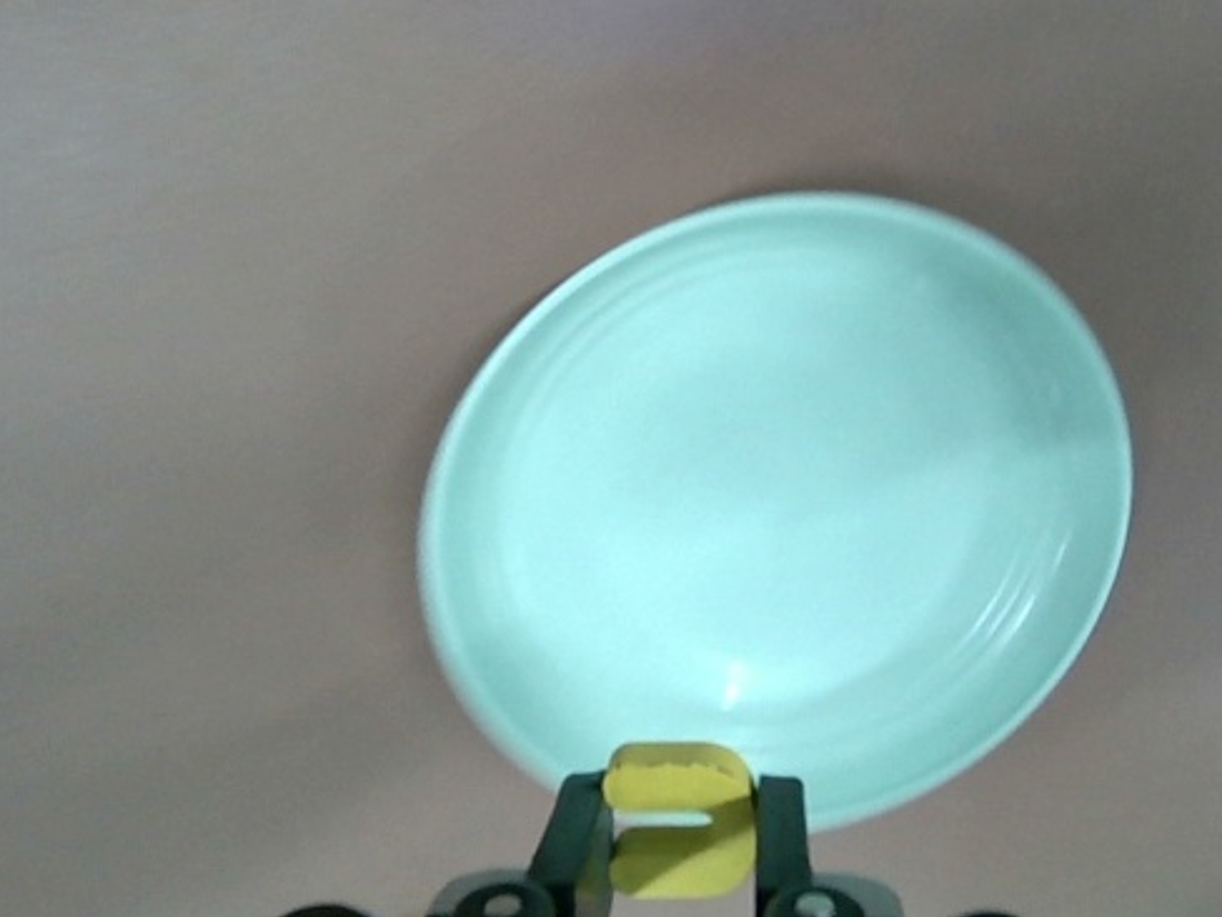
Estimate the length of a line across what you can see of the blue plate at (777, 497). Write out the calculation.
Real size ≈ 19.6 cm
Edges: (441, 445), (1118, 558)
Size in the image = √((1118 - 441)² + (558 - 445)²) = 686 px
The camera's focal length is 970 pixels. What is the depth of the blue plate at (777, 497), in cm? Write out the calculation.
Depth = focal length · real size / size in the image = 970 · 19.6 / 686 = 27.7 cm
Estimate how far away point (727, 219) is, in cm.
23.4
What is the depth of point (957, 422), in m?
0.28
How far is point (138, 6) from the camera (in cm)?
21.3
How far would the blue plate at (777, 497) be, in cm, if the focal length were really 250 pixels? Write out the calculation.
Depth = focal length · real size / size in the image = 250 · 19.6 / 686 = 7.1 cm
